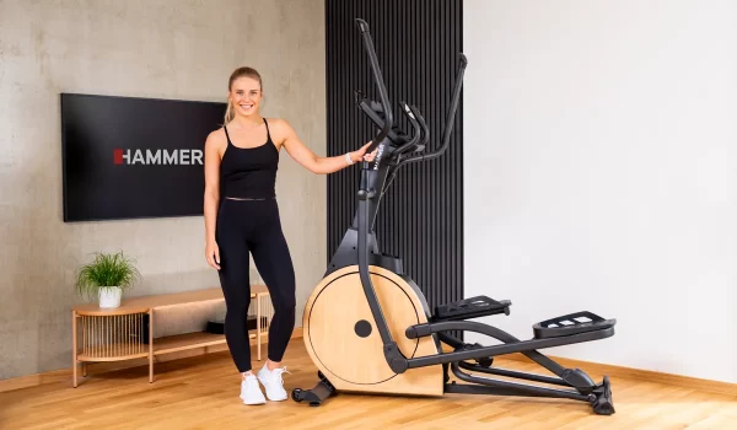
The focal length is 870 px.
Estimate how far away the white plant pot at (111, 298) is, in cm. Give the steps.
Endpoints: (98, 293), (122, 293)
Physical size ≈ 13.0 cm
Size in the image = 122 - 98 = 24 px
Distance from the camera = focal length × physical size / size in the image = 870 × 13.0 / 24 = 471.2 cm
